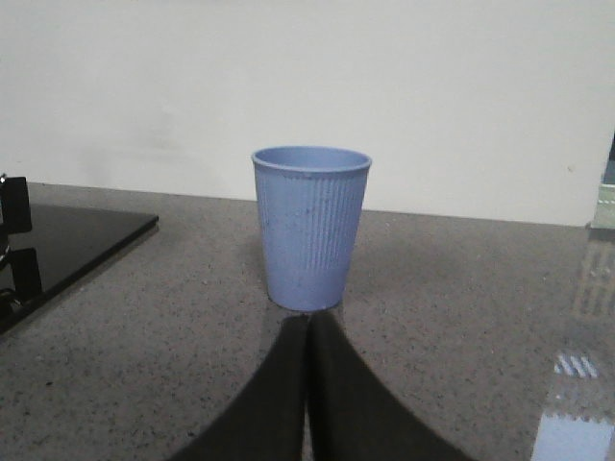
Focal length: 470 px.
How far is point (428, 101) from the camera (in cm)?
52.9
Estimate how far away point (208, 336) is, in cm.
29.9
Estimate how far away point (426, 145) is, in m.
0.544
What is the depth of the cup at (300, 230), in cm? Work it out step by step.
Physical size ≈ 6.6 cm
Edge pixels: (260, 230), (356, 230)
Apparent size = 356 - 260 = 96 px
Depth = focal length * physical size / apparent size = 470 * 6.6 / 96 = 32.3 cm
